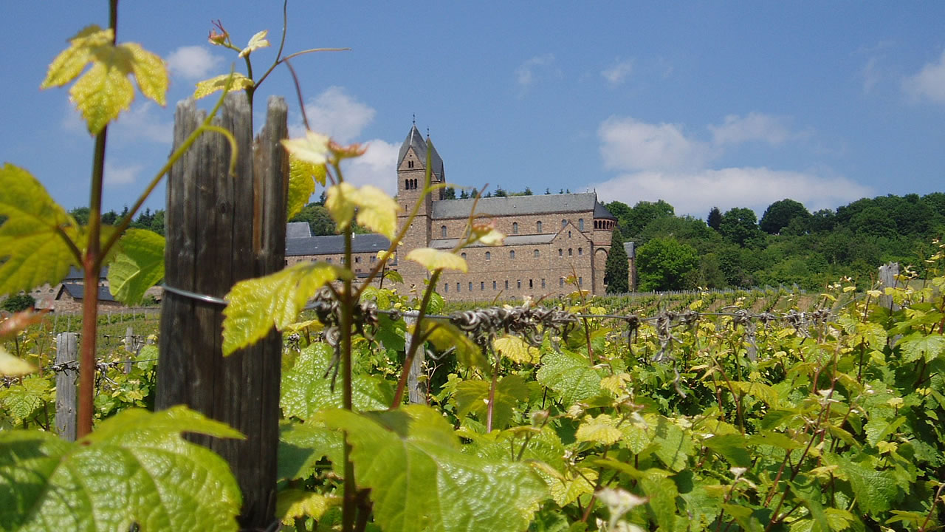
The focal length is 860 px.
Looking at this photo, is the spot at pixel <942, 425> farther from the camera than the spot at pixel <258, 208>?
yep
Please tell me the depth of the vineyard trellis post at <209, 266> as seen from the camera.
90.1 centimetres
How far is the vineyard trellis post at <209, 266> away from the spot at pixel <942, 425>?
89.7 centimetres
